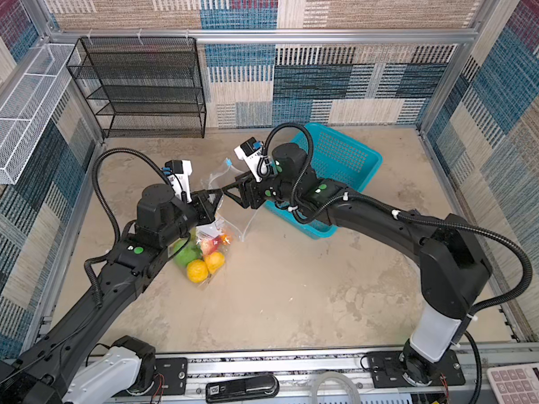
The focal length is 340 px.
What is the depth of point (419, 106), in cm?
120.7
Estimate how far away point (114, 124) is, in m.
1.14
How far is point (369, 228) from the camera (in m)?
0.57
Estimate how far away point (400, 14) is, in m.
0.94
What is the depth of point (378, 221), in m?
0.55
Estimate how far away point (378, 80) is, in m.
1.12
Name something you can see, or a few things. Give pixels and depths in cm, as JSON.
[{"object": "yellow toy pear", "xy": [197, 269], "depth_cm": 85.2}, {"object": "yellow toy lemon", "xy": [215, 261], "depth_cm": 87.7}, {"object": "black wire mesh shelf", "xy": [135, 87], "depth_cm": 112.2}]
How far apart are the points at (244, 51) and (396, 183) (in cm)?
63.6
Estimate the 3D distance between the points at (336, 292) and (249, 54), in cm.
71.8
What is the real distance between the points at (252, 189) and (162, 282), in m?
0.38
